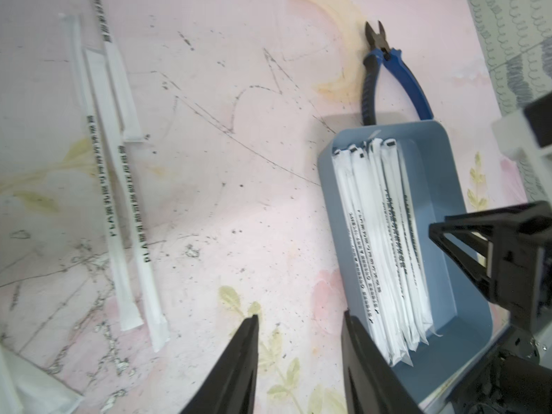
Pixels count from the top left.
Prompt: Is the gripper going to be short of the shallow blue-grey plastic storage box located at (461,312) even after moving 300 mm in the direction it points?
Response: No

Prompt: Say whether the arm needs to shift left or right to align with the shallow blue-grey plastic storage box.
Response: Right

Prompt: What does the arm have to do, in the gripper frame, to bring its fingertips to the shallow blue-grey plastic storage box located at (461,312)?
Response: Right 218 mm, then down 186 mm, then forward 159 mm

